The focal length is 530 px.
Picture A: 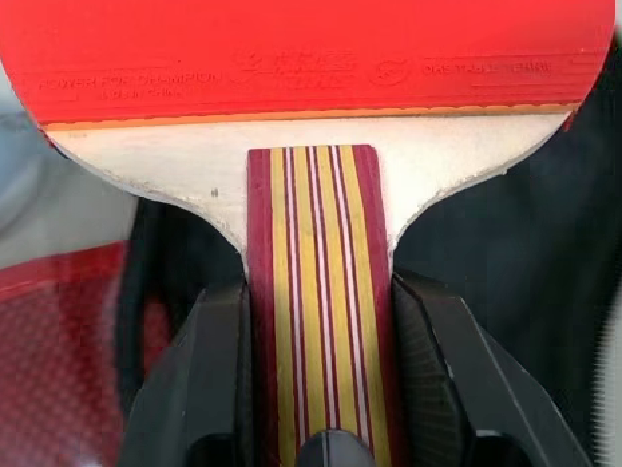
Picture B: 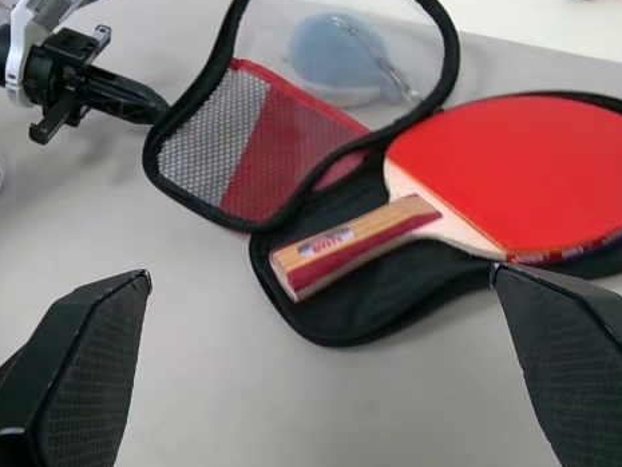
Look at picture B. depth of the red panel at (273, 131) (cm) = 36.7
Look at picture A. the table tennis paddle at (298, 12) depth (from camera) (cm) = 10.4
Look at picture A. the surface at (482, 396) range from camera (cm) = 6.3
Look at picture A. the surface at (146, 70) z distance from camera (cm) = 10.1
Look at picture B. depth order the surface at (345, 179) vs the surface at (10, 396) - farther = surface at (345, 179)
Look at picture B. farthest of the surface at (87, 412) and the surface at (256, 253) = surface at (256, 253)
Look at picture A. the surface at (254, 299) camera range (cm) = 8.4
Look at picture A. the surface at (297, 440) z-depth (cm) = 7.4
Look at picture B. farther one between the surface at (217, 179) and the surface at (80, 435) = surface at (217, 179)
